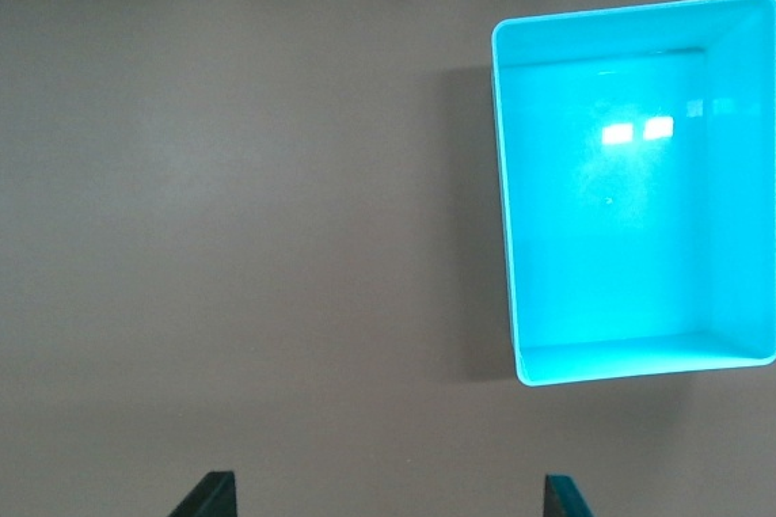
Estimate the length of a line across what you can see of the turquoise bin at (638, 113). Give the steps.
True size: about 32.0 cm
Edges: (632, 6), (659, 372)
Size in the image = sqrt((659 - 632)^2 + (372 - 6)^2) = 367 px
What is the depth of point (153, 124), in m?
0.56
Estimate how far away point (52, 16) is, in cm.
54.4
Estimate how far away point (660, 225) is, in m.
0.56
